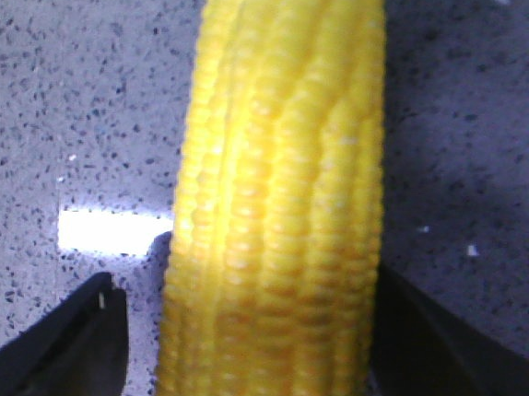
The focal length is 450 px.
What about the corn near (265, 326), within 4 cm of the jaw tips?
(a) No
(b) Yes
b

